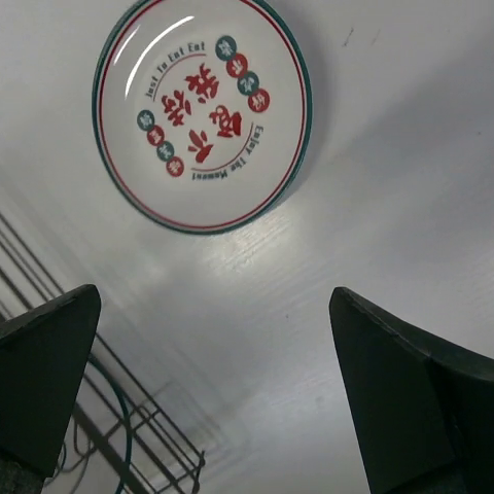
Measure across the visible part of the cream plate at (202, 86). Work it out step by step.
True size ≈ 17.5 cm
Opposite edges: (94, 116), (311, 116)
Size in the image = 311 - 94 = 217 px
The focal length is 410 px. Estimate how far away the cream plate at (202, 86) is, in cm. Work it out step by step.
Depth = focal length * true size / size in the image = 410 * 17.5 / 217 = 33.1 cm
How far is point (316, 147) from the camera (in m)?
0.291
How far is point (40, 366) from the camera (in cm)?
10.5
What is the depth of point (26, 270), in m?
0.400
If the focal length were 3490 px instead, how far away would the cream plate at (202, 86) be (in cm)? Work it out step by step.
Depth = focal length * true size / size in the image = 3490 * 17.5 / 217 = 281.5 cm
